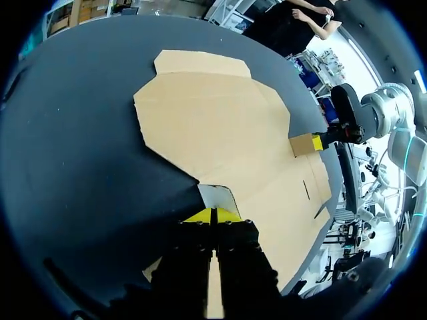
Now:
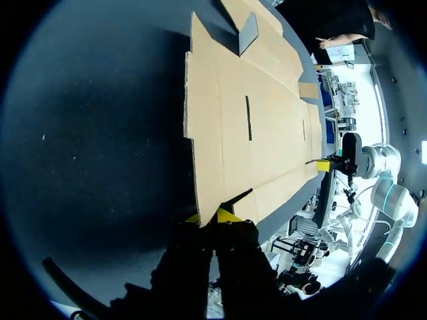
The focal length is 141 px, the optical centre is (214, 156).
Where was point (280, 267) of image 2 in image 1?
[333, 257]
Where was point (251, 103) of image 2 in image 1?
hidden
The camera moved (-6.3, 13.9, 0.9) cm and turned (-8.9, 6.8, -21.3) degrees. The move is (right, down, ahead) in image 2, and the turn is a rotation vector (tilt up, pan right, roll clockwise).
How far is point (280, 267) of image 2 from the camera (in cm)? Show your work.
Same point in image 1: (333, 257)
Lens distortion: too large to triangulate
Estimated depth ≈ 254.1 cm
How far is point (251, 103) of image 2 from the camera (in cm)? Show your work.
Same point in image 1: hidden, so can't triangulate
Estimated depth ≈ 12.8 cm
